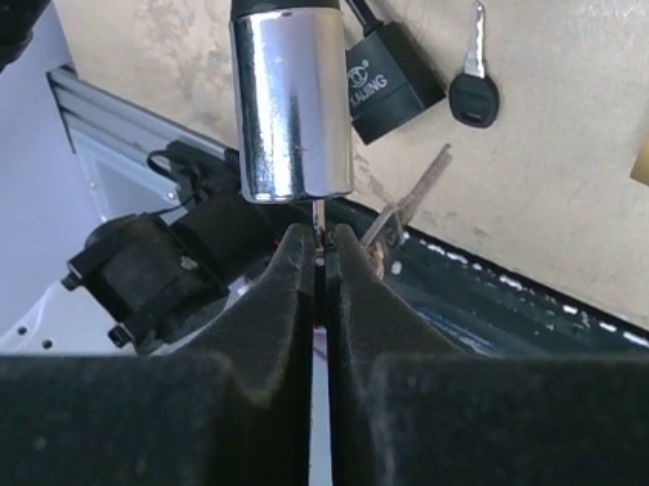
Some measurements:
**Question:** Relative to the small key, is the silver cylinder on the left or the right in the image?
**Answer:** left

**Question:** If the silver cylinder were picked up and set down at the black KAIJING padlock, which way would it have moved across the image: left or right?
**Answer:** right

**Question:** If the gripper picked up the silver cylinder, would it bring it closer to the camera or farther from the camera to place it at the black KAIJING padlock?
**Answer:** farther

